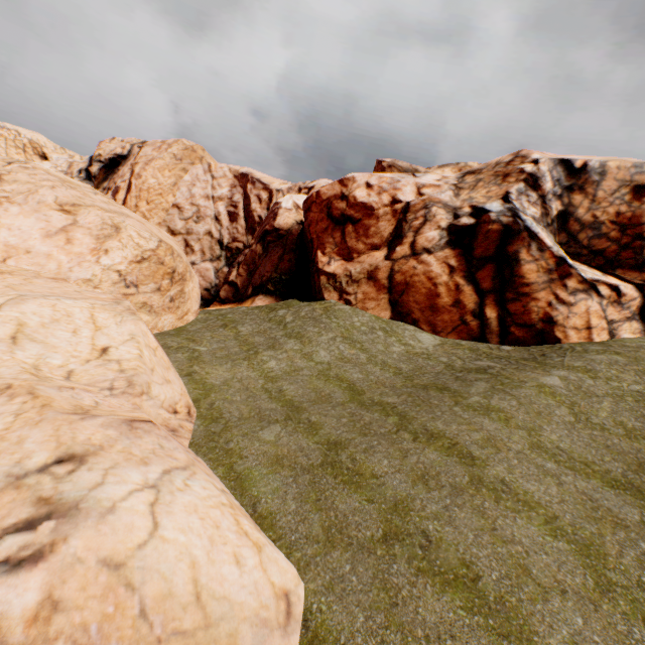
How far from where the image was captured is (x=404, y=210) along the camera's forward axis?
24547mm

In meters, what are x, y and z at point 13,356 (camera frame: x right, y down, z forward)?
(-8.88, 0.97, 9.27)

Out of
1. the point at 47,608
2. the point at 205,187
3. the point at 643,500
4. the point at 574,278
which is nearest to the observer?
the point at 47,608

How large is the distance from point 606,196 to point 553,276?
716 cm

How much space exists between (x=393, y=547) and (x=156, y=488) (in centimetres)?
528

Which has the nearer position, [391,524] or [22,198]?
[391,524]

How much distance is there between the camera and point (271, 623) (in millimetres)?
5602

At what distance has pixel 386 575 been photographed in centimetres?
668

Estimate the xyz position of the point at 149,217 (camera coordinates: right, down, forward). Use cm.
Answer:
(-2874, -1751, 5362)

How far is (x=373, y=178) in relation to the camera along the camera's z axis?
86.0 feet

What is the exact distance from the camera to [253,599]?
5.71 meters

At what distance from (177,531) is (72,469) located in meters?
2.20

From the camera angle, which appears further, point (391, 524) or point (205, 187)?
point (205, 187)

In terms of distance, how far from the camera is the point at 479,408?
12.8 metres

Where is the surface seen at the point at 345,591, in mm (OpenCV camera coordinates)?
(453, 5368, 6445)

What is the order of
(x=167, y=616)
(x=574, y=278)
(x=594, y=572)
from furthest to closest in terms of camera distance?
1. (x=574, y=278)
2. (x=594, y=572)
3. (x=167, y=616)

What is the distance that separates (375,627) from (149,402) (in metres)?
8.62

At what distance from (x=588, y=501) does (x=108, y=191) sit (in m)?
73.1

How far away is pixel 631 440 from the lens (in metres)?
11.0

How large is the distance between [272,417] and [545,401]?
1111cm

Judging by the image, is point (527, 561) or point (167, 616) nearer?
point (167, 616)

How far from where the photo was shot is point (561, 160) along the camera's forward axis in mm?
22188

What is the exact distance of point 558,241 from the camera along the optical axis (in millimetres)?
22047
